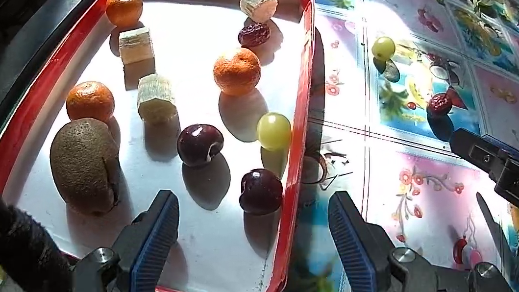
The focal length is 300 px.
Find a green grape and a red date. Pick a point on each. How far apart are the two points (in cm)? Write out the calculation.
Green grape: pixel (274, 129), depth ~ 19.7 cm
Red date: pixel (252, 34), depth ~ 25.1 cm
Difference across the image ~ 8.0 cm
Depth difference = 25.1 - 19.7 = 5.4 cm
Total distance = sqrt(difference across the image**2 + depth difference**2) = sqrt(8.0**2 + 5.4**2) = 9.7 cm
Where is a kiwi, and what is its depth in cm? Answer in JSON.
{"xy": [84, 149], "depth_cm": 15.2}
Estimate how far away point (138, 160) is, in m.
0.194
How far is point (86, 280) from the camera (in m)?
0.064
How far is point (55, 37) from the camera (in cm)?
25.3
